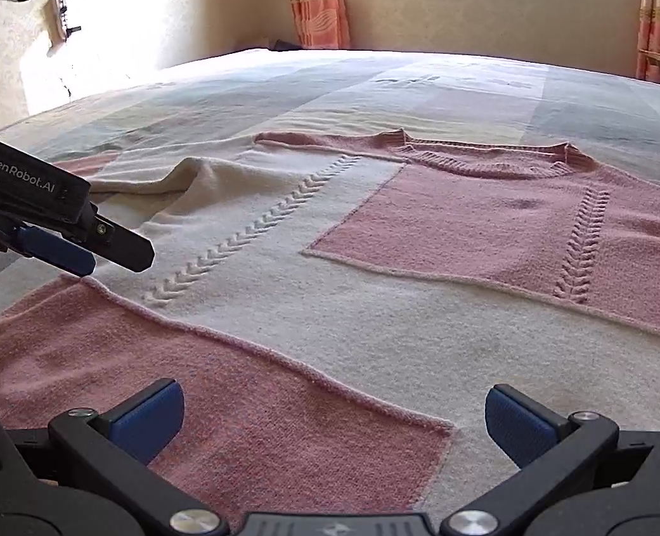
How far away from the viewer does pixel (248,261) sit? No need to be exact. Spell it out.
Thirty-two centimetres.
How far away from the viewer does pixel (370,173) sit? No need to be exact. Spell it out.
Forty-five centimetres.
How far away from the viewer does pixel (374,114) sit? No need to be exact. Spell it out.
Sixty-four centimetres.
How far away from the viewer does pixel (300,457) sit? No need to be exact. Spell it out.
Eighteen centimetres.
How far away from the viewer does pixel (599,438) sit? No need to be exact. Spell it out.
Seven centimetres.
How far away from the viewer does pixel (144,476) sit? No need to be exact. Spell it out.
Seven centimetres.
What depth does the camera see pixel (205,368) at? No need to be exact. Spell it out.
Twenty-two centimetres.
